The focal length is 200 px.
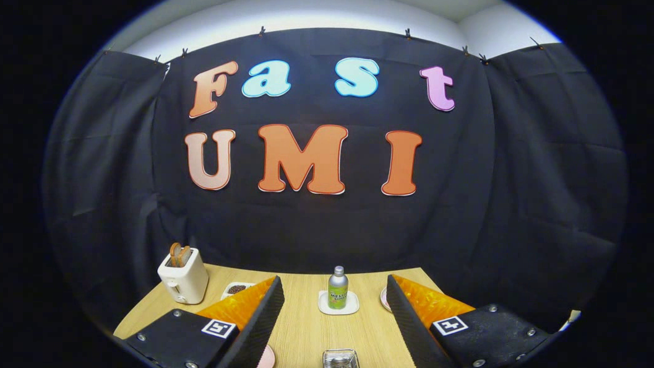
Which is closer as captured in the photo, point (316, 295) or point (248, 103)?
point (316, 295)

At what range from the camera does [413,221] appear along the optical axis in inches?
32.29

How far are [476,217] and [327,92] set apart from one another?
3.155ft

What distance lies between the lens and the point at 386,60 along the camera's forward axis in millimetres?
713

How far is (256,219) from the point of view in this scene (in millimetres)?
844

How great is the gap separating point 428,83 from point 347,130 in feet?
1.547

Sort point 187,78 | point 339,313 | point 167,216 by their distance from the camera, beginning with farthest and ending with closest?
point 167,216 > point 187,78 > point 339,313

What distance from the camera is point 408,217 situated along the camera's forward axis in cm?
81.8

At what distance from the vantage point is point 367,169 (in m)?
0.792

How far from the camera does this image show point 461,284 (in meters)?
0.835

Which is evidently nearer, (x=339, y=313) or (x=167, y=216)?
(x=339, y=313)

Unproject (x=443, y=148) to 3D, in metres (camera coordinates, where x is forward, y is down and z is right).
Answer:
(0.771, -0.184, 0.507)

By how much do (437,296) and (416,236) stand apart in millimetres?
839

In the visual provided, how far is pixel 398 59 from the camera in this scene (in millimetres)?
710

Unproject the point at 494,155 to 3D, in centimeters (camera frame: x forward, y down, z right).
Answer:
(75.9, -18.7, 84.2)

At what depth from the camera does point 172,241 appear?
86.7 centimetres

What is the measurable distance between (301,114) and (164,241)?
1.055m
